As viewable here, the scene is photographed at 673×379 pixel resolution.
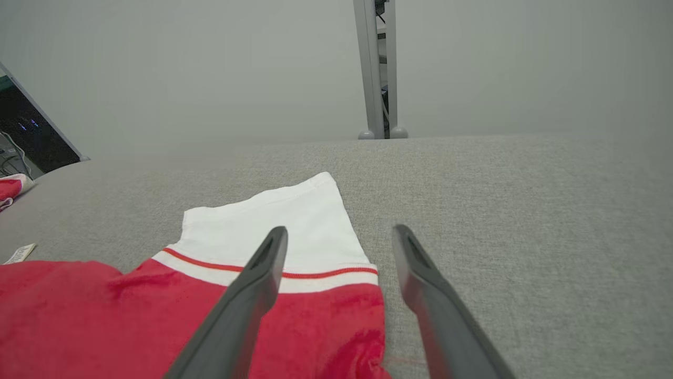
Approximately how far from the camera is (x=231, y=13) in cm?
48.5

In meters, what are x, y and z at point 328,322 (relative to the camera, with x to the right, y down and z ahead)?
(-0.004, 0.059, 0.136)

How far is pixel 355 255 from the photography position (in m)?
0.172

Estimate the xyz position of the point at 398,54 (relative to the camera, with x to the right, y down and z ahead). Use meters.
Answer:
(0.119, -0.293, 0.486)

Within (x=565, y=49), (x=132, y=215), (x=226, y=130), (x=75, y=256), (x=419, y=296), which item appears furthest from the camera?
(x=226, y=130)

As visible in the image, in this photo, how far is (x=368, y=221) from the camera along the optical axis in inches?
7.76

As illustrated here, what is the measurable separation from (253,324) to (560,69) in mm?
614

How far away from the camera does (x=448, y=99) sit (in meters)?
0.516

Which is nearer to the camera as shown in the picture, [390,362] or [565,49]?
[390,362]

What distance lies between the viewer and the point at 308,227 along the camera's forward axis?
200mm

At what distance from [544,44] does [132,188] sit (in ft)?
2.153

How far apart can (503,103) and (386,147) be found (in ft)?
1.177

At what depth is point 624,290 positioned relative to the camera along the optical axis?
0.131m

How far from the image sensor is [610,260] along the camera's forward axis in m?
0.145

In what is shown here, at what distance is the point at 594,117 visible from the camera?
18.28 inches

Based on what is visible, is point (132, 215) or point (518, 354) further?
point (132, 215)

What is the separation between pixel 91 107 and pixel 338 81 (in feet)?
2.340

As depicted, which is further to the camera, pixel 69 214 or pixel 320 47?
pixel 320 47

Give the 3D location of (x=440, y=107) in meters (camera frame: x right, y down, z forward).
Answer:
(0.216, -0.211, 0.530)

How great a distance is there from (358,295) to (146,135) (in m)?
0.853

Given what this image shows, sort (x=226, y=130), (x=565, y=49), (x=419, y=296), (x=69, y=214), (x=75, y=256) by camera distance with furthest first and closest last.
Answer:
(x=226, y=130) → (x=565, y=49) → (x=69, y=214) → (x=75, y=256) → (x=419, y=296)

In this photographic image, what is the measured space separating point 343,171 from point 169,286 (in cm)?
17.3

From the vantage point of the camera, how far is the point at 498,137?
28.9cm
